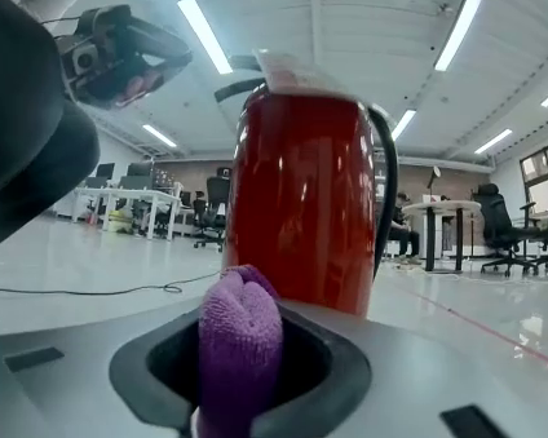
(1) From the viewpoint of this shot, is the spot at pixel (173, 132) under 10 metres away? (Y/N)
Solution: Y
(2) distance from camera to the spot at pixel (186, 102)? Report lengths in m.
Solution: 3.30
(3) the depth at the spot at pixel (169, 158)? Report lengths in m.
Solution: 5.71
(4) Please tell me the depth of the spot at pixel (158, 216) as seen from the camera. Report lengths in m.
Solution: 3.21
